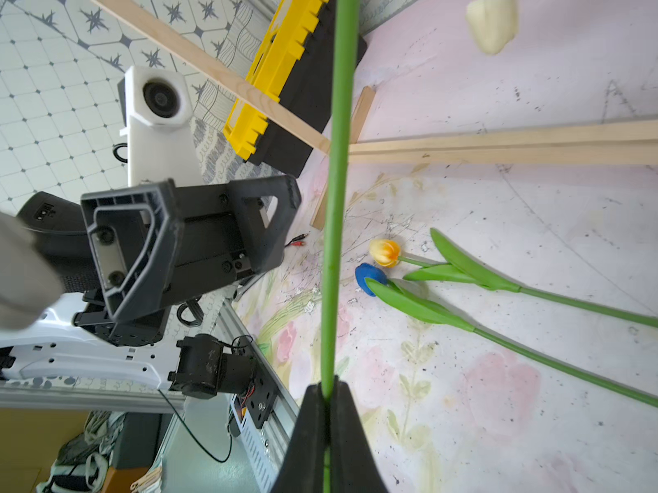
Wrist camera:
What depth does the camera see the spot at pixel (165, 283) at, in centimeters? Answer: The camera is 13.1 cm from the spot at pixel (165, 283).
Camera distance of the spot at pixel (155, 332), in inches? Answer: Somewhere near 10.6 in.
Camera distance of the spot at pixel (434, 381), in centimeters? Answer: Maybe 28.2 cm.
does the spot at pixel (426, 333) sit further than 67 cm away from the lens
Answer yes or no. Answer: no
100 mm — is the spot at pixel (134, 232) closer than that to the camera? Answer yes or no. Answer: no
